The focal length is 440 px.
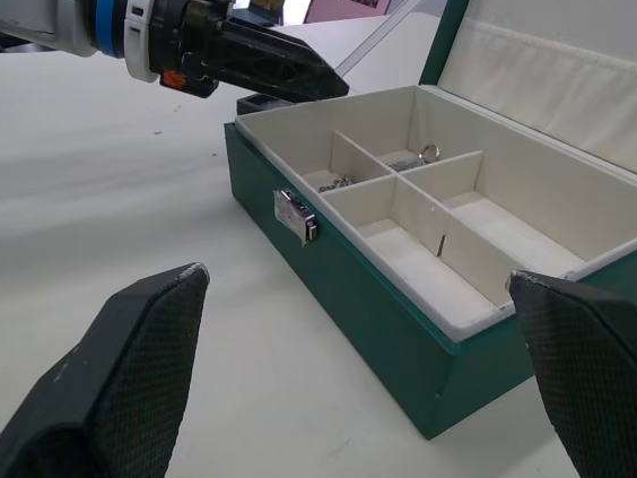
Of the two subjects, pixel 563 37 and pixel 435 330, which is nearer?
pixel 435 330

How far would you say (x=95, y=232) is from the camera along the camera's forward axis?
0.961 ft

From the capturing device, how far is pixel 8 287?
0.815 feet

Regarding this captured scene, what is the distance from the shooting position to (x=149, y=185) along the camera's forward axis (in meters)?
0.343

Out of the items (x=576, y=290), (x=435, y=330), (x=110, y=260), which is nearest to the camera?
(x=576, y=290)

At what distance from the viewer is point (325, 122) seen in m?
0.333

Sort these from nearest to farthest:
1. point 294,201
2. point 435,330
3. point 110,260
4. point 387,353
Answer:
point 435,330, point 387,353, point 294,201, point 110,260

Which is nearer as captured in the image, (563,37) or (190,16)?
(190,16)

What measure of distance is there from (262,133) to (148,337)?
0.854 ft

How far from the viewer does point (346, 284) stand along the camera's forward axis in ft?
0.696

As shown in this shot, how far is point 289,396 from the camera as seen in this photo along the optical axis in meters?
0.198

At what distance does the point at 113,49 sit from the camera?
25.3cm

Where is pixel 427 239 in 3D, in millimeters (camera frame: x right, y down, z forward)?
(68, 0, 278)

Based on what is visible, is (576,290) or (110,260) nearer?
(576,290)

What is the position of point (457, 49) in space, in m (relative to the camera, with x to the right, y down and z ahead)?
(0.112, -0.153, 0.356)

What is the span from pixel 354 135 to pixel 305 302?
0.160 meters

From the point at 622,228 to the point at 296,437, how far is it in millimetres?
213

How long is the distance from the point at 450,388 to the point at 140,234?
218 millimetres

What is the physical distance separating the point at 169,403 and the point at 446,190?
275 mm

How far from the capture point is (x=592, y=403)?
72 mm

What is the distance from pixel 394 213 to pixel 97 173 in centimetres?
23.9

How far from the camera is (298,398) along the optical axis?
19.7 cm

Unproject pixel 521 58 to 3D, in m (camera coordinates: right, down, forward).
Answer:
(0.144, -0.128, 0.312)
